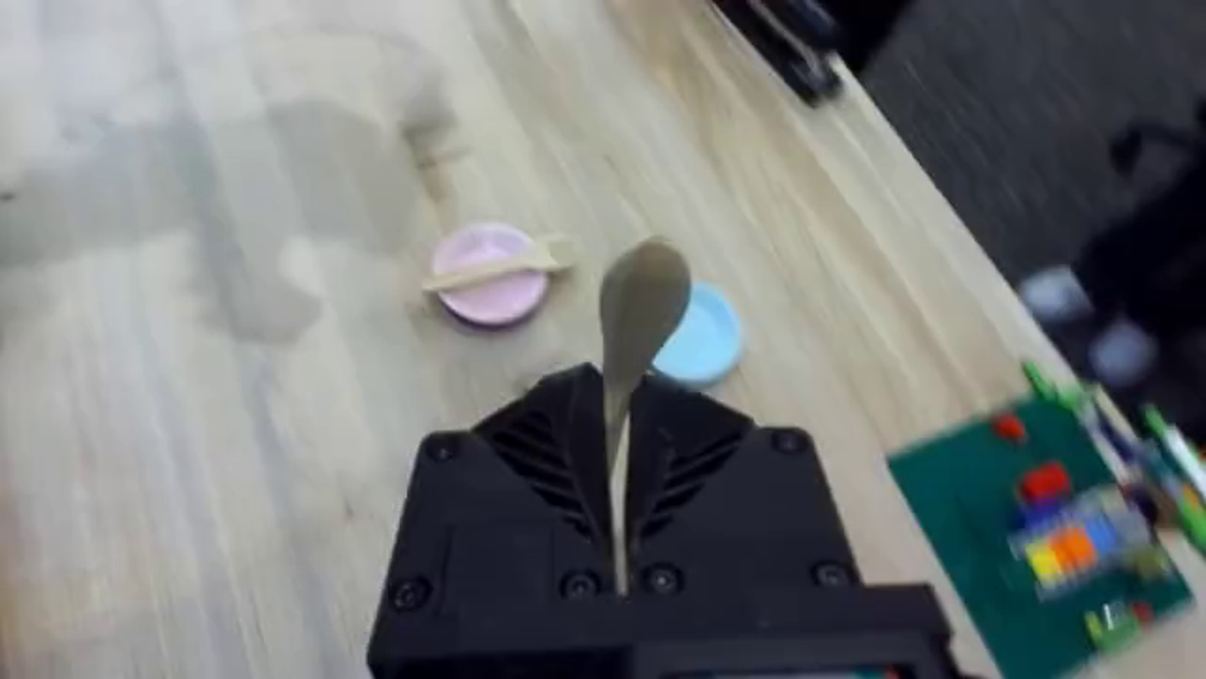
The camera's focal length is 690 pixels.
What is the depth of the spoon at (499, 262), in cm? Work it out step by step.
Actual size ≈ 10.2 cm
Edges: (439, 274), (574, 249)
Size in the image = √((574 − 439)² + (274 − 249)²) = 137 px
Distance = focal length × actual size ÷ size in the image = 690 × 10.2 ÷ 137 = 51.4 cm
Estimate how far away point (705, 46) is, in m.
0.631
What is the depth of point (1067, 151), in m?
1.868
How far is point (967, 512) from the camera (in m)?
0.475
